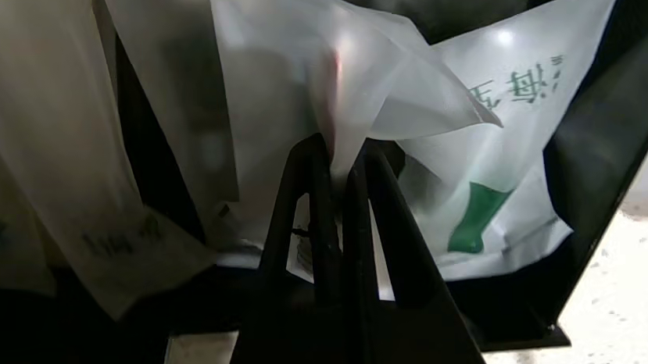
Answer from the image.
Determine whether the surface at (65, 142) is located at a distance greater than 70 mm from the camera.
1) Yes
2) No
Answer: 1
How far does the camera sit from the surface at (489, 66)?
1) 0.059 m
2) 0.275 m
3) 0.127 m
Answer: 3
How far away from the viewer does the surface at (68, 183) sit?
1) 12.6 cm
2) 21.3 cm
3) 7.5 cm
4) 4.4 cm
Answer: 1
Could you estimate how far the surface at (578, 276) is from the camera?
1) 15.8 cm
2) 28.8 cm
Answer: 1
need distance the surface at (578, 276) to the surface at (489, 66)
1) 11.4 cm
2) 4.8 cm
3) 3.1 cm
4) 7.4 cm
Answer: 4
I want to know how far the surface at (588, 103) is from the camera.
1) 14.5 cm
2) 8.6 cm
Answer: 1
